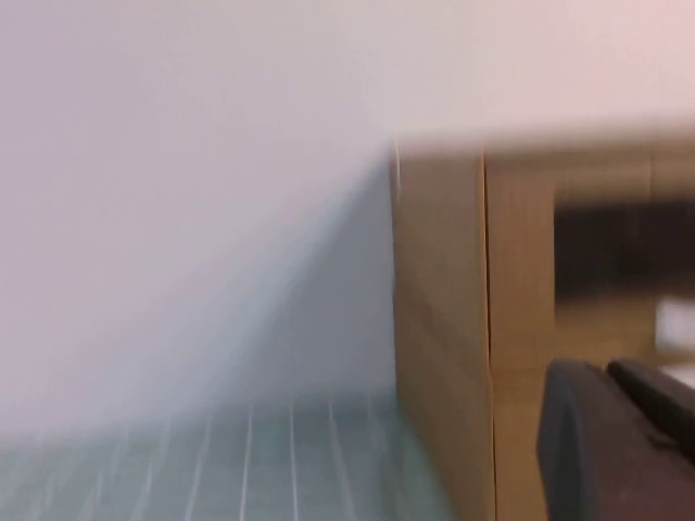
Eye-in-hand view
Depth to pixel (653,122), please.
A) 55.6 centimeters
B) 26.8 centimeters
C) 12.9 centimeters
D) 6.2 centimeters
A
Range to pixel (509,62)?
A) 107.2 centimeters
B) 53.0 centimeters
B
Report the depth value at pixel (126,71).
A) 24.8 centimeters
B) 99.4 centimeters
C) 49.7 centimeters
C
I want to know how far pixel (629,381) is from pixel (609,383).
0.4 centimeters.
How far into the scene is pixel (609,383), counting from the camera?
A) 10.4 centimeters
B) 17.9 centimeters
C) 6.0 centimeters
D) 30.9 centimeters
A
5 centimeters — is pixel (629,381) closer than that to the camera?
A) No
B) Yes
A
